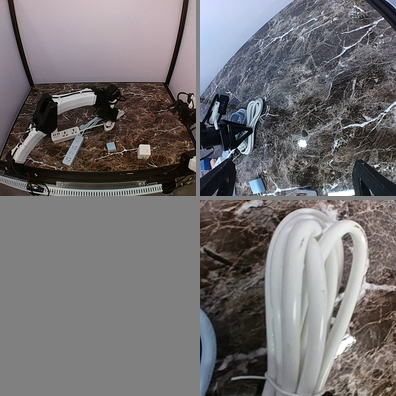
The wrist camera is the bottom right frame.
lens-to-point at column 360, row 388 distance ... 13 cm.
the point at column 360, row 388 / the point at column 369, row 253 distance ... 9 cm.
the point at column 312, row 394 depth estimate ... 8 cm.
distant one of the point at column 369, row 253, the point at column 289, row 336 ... The point at column 369, row 253.
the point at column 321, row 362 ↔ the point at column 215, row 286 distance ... 6 cm.
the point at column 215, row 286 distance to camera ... 9 cm.
